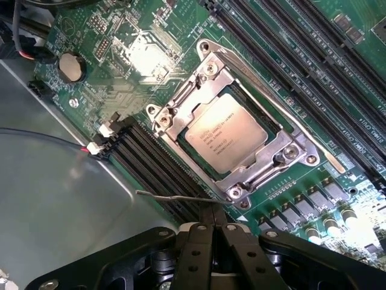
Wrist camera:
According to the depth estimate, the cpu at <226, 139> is 15.2 cm from the camera.
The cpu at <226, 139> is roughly 4.3 cm across.
